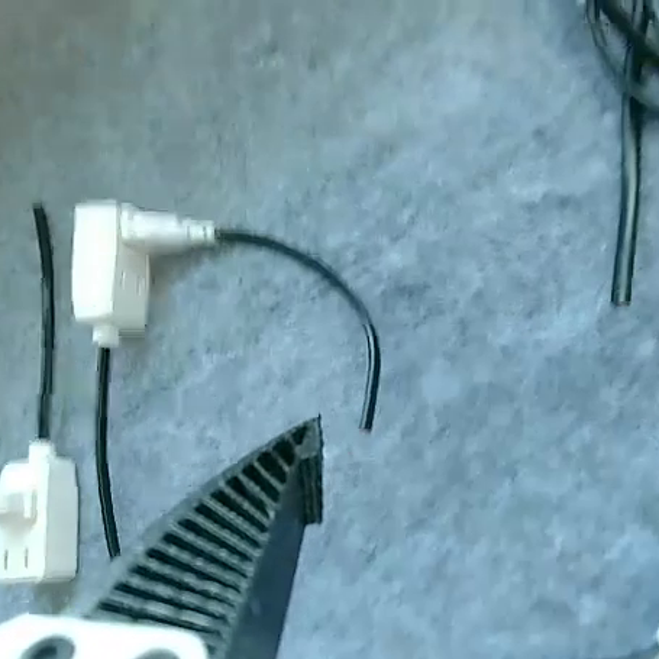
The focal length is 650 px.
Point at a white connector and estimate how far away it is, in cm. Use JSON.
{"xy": [116, 235], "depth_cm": 26.6}
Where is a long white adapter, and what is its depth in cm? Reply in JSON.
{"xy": [32, 506], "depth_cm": 26.7}
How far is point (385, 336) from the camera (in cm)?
23.1
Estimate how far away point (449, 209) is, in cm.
22.9
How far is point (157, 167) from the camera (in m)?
0.299
